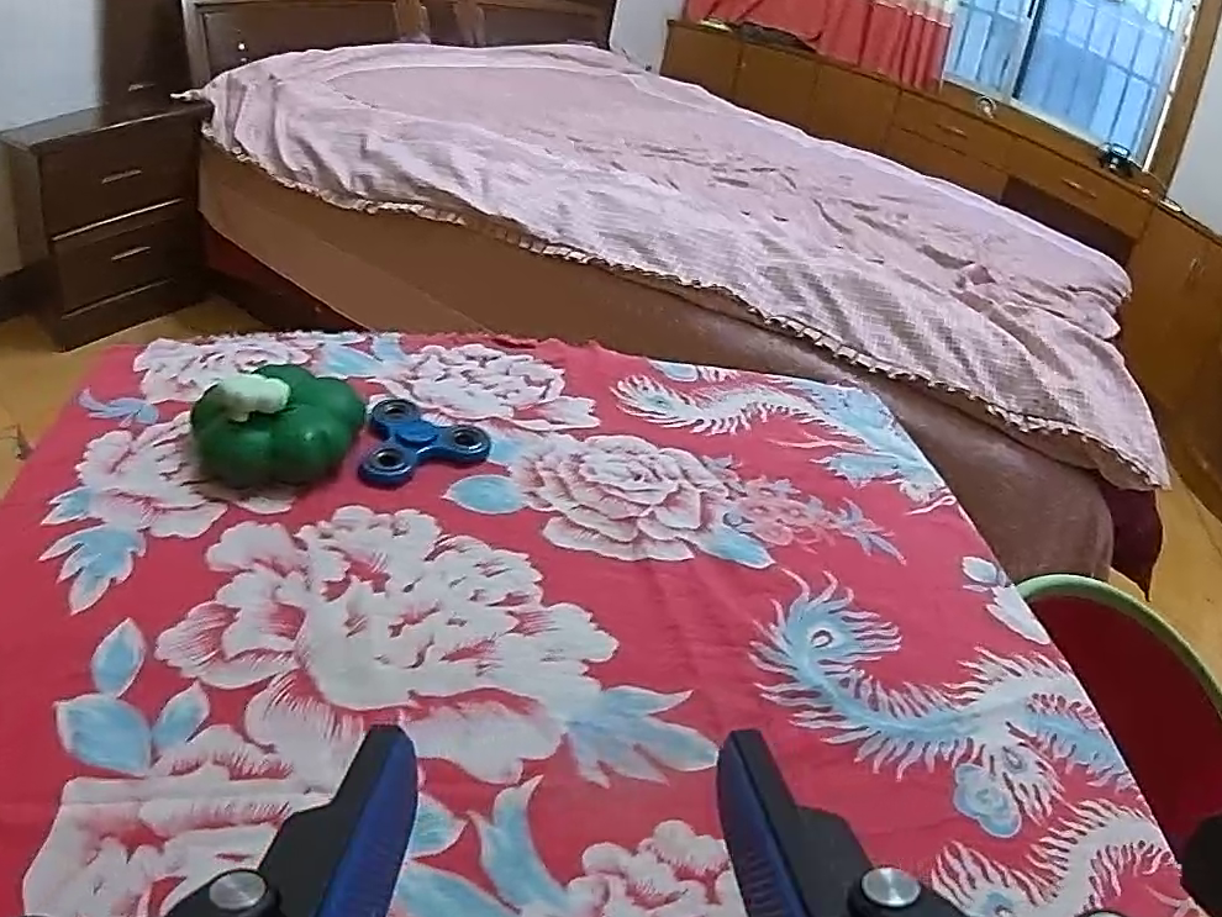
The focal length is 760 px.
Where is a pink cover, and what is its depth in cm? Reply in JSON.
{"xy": [685, 216], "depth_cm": 101.5}
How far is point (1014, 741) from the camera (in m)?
0.305
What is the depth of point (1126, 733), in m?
0.455
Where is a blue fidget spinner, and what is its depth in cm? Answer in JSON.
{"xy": [422, 451], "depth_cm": 39.0}
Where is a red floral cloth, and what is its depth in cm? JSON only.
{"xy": [463, 673], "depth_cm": 29.4}
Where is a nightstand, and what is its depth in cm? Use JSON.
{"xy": [105, 235], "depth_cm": 135.5}
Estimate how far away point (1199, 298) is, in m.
1.952
